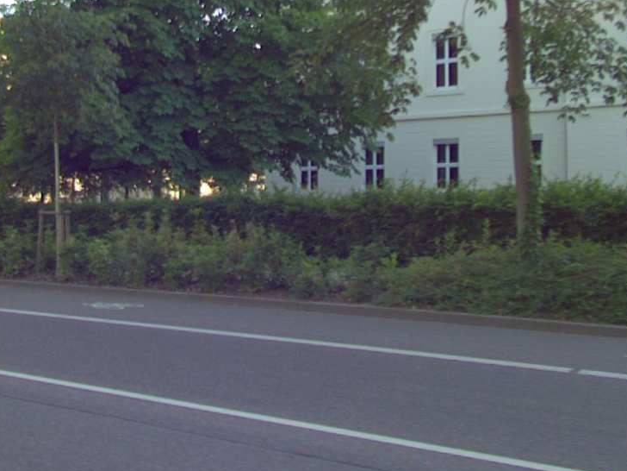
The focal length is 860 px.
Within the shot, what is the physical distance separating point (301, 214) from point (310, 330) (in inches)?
364

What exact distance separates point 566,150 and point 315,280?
72.4 feet

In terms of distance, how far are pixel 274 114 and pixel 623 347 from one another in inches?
642

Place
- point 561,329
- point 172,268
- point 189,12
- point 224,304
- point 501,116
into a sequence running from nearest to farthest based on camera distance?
point 561,329 < point 224,304 < point 172,268 < point 189,12 < point 501,116

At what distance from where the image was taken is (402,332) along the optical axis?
36.0ft

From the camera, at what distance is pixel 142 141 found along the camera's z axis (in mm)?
23714

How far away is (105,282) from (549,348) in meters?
8.00

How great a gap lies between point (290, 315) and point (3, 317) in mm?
4003

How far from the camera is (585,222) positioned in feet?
56.9

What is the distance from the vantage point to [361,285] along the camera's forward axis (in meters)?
13.8

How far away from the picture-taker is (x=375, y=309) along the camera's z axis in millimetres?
12551

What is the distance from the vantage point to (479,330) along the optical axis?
11.2 meters

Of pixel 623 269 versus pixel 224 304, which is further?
pixel 224 304

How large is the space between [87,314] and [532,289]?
589cm

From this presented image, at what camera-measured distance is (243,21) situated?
2536 cm

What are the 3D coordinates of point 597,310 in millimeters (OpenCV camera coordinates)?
(3373, 877, 11725)

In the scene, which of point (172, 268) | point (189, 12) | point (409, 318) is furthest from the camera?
point (189, 12)

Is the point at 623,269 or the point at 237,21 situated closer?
the point at 623,269

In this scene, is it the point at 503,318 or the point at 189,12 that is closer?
the point at 503,318

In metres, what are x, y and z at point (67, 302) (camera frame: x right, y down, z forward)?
(-3.93, 1.08, 13.48)

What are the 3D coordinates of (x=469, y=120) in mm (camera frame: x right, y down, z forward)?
(5759, -4333, 34976)

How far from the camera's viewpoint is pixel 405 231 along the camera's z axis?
743 inches

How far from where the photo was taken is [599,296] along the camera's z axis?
1183 cm
